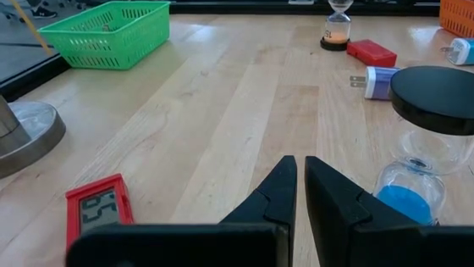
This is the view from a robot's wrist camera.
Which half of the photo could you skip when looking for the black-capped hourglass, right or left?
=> left
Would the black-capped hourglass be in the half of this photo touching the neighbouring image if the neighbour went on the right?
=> yes
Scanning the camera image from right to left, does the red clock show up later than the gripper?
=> yes
